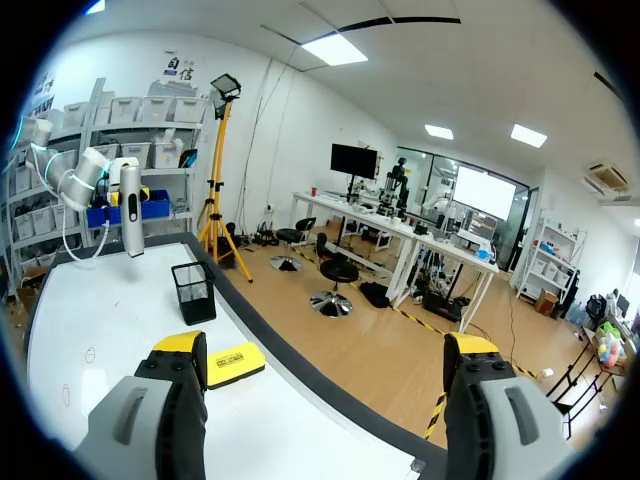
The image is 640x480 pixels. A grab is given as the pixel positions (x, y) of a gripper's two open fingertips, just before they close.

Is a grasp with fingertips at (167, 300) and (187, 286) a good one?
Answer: Yes

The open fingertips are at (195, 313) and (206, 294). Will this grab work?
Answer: No

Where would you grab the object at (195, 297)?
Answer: [[172, 288], [214, 283]]

